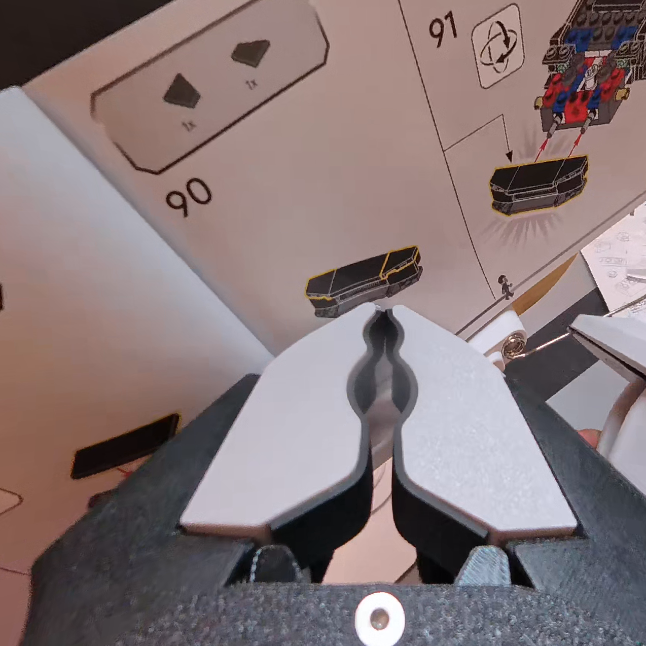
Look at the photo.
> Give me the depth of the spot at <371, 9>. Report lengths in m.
About 0.096 m.
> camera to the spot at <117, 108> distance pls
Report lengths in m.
About 0.090 m.
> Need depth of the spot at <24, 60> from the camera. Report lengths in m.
About 0.084 m.
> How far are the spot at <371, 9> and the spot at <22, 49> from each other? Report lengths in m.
About 0.069 m.
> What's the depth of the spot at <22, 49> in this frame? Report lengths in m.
About 0.084 m.
